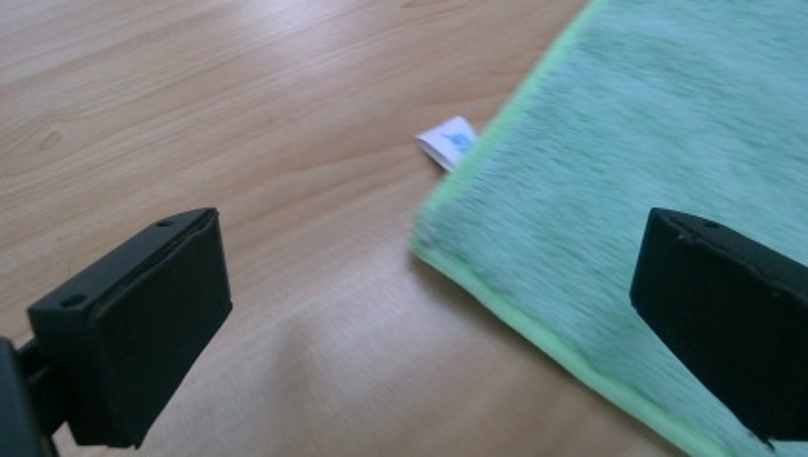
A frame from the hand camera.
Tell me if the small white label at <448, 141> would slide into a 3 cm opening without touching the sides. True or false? True.
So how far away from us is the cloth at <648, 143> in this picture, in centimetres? 15.7
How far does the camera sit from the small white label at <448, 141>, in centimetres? 15.7
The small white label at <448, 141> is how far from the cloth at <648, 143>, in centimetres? 7.7
